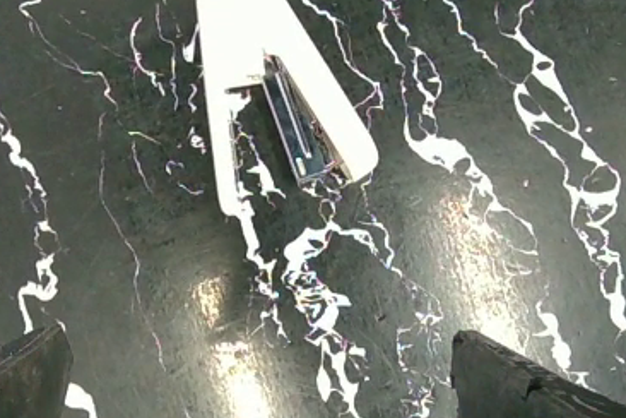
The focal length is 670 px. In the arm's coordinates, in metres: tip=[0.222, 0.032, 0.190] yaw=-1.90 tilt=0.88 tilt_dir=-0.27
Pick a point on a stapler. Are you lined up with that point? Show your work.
Stapler: pixel (255, 45)
Spot straight below the gripper: (285, 305)
Offset right in the image ≈ -0.014 m
Offset up in the image ≈ 0.120 m
Image right, in the arm's axes = (cos(yaw), sin(yaw)) = (cos(-1.90), sin(-1.90)) = (-0.323, -0.946)
Image up, in the arm's axes = (-sin(yaw), cos(yaw)) = (0.946, -0.323)
Move = offset right × image right + offset up × image up = -0.014 × (-0.323, -0.946) + 0.120 × (0.946, -0.323) = (0.118, -0.026) m
Target = tip + move = (0.222, 0.032) + (0.118, -0.026) = (0.340, 0.006) m
Distance to move = √(0.118² + (-0.026)²) = 0.121 m
Lined up (within 0.02 m)? 0.121 ≥ 0.02, so no
